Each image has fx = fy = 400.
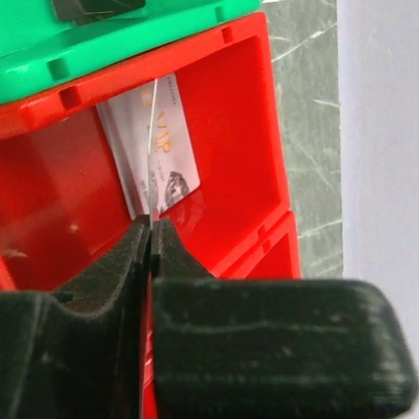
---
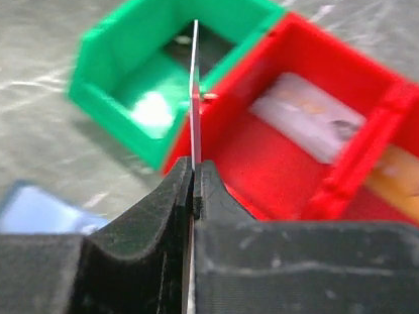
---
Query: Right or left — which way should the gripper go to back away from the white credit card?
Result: left
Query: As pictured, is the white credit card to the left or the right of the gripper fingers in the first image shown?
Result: left
